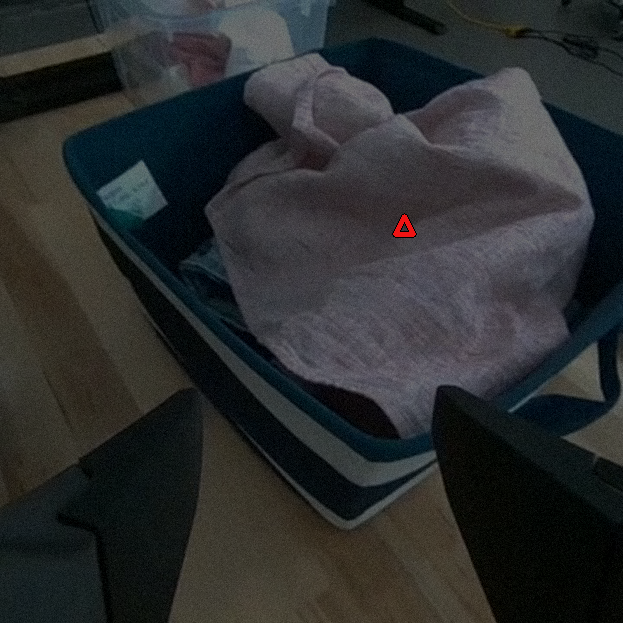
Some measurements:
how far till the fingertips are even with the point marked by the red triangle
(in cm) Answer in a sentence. The forward distance from the fingertips along the gripper's pointing direction to the point marked by the red triangle is 21.3 centimetres.
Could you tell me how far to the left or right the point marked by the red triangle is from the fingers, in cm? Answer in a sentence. To be in line with the point marked by the red triangle, the fingertips should slide 6.1 centimetres to the right.
